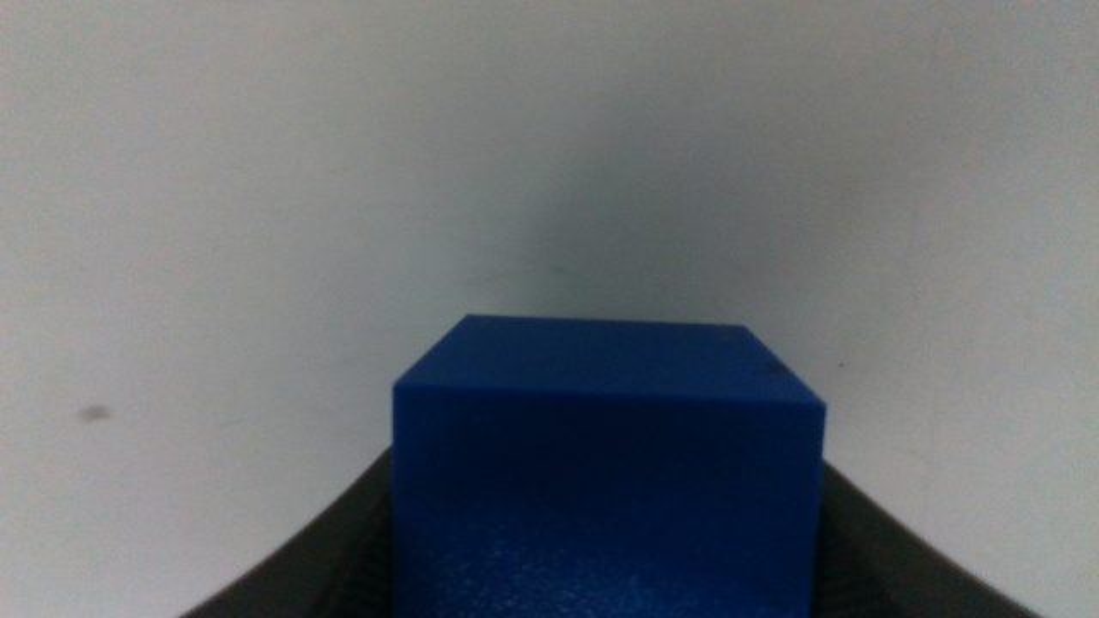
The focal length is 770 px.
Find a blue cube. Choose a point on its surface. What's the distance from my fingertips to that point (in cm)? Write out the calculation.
Where the fingertips would meet: at (586, 522), depth ≈ 11.9 cm
Blue cube: at (608, 443), depth ≈ 9.9 cm
Ahead = object depth - fingertip depth = 9.9 - 11.9 = -2.0 cm
Right of the fingertips ≈ 0.2 cm
Down from the fingertips ≈ -1.5 cm
Distance = sqrt(ahead^2 + right^2 + down^2) = sqrt((-2.0)^2 + 0.2^2 + (-1.5)^2) = 2.5 cm
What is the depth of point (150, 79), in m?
0.151
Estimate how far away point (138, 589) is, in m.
0.172
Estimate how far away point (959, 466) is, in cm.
16.8
